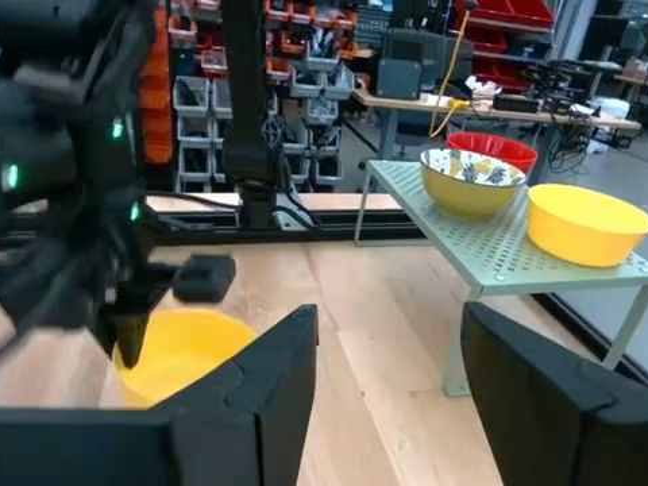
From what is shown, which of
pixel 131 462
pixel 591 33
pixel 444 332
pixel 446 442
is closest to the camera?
pixel 131 462

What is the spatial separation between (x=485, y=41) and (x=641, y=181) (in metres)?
2.050

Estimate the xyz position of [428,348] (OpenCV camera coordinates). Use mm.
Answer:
(120, 121, 493)

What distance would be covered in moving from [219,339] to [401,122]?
228.2 centimetres

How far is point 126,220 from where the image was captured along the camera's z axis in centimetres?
30.2

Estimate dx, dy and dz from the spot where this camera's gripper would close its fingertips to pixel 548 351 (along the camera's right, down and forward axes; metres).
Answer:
(0.024, 0.000, -0.033)

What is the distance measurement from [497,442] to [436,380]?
1.286 ft

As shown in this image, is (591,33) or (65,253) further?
(591,33)

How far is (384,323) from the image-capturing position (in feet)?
1.719

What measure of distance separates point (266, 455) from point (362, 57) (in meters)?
2.523

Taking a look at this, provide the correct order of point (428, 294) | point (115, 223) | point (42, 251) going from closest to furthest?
point (42, 251) < point (115, 223) < point (428, 294)

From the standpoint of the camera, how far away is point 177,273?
1.025 feet

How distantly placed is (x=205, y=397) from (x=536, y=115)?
9.131 ft

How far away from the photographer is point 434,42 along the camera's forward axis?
2331mm

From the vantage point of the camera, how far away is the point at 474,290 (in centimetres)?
37.8

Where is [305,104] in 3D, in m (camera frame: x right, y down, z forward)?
(-0.088, -0.687, 2.180)

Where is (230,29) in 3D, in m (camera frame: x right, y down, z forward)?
(-0.105, -0.241, 0.495)

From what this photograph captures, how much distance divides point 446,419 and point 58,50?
415 millimetres

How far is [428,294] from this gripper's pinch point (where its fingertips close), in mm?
499

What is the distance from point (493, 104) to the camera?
7.871 feet

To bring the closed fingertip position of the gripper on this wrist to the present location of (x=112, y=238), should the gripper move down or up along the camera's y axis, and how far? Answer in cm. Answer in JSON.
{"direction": "up", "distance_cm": 2.2}

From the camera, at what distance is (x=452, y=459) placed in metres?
0.371

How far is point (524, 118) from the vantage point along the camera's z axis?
238.5 centimetres

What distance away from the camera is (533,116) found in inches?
94.83

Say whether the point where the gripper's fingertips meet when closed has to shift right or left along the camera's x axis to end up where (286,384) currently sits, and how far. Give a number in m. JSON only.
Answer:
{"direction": "left", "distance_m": 0.021}

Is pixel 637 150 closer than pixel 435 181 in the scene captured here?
No

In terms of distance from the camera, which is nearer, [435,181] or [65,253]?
[65,253]
